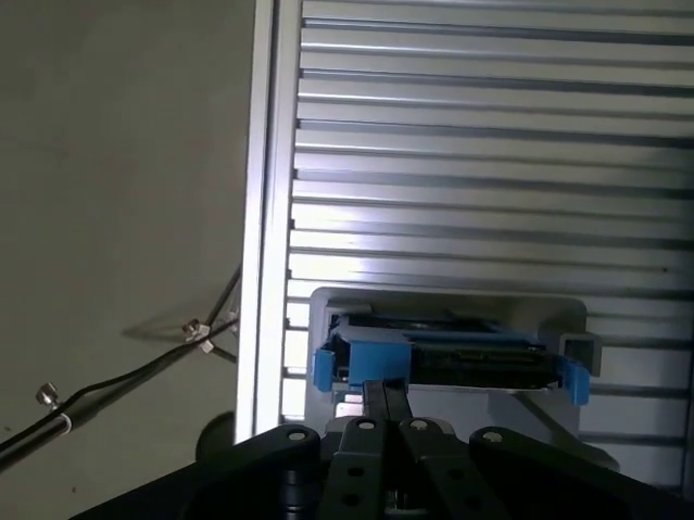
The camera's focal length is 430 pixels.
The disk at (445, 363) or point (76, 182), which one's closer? The disk at (445, 363)
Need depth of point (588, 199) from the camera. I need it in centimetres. About 34.4 cm
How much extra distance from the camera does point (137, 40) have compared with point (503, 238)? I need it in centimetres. About 78.7 cm
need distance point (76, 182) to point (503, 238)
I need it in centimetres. About 116.0 cm
